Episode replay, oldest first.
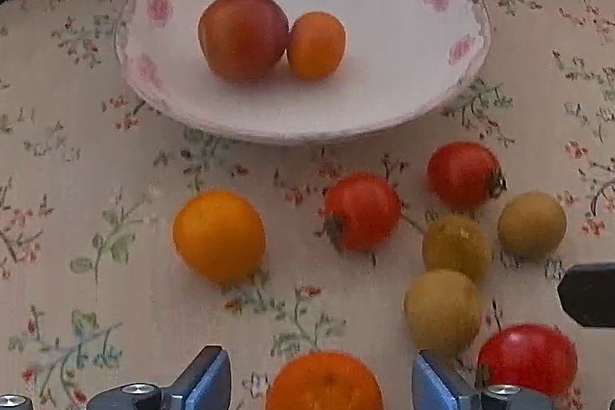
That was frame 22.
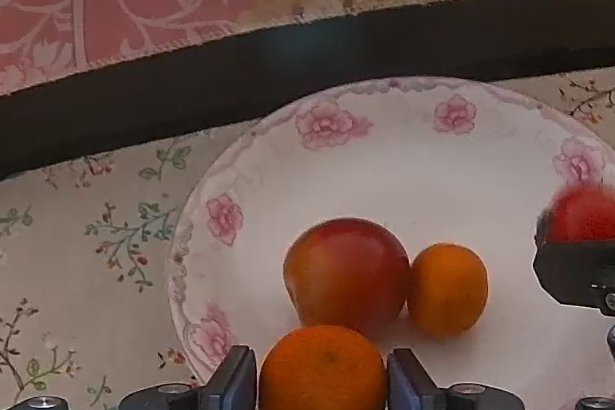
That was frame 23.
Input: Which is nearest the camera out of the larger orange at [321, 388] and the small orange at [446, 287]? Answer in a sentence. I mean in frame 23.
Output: Out of the larger orange at [321, 388] and the small orange at [446, 287], closest to the camera is the larger orange.
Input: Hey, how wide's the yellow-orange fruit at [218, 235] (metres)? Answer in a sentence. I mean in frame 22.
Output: Measured across, the yellow-orange fruit at [218, 235] comes to 0.032 m.
